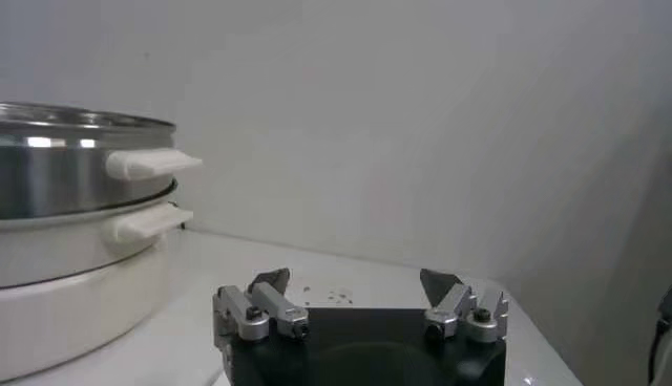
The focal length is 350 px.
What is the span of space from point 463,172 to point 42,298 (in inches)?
22.93

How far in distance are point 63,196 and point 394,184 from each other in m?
0.481

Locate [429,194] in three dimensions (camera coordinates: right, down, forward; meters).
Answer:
(0.163, -0.005, 0.630)

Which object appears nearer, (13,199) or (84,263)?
(13,199)

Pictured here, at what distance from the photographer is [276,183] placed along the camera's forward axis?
0.664 m

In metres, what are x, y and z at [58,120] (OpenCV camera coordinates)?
(-0.380, -0.104, 0.466)

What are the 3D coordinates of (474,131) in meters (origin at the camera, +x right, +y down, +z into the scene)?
(0.231, -0.113, 0.598)

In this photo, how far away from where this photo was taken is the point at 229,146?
26.10 inches

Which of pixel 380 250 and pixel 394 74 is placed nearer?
pixel 394 74

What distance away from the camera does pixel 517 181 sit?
0.605 m

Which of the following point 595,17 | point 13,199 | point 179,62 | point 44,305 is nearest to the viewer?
point 13,199

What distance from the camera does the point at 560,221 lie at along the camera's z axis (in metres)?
0.609

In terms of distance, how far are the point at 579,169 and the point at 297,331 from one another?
2.036 feet

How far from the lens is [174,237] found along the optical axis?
0.645 metres

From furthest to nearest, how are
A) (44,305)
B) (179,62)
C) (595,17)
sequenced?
(179,62), (595,17), (44,305)

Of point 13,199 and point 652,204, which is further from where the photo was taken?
point 652,204

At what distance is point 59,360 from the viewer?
309 millimetres

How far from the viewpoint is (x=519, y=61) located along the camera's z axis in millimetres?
567

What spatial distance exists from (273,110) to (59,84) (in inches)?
17.44

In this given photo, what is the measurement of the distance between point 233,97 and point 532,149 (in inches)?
21.24

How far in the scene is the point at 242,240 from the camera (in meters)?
0.682

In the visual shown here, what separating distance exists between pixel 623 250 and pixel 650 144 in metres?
0.184

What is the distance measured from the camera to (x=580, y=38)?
0.550 meters
